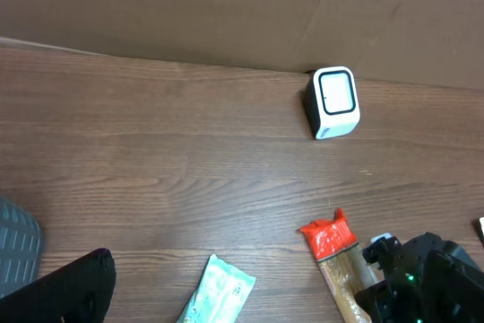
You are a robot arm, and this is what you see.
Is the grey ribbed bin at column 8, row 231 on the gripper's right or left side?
left
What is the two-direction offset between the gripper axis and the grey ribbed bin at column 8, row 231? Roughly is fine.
left: 30 cm, then down: 15 cm
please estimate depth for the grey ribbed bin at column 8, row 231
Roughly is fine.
34 cm
